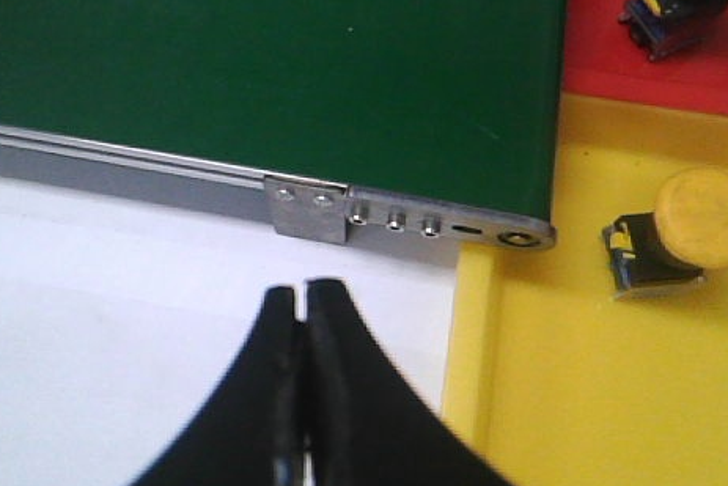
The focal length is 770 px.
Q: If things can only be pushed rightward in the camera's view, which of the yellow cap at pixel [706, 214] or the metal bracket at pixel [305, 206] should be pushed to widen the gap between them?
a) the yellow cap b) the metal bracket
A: a) the yellow cap
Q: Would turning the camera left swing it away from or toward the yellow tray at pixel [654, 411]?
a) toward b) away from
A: b) away from
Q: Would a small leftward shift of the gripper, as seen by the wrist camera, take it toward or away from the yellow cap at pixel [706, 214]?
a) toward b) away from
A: b) away from
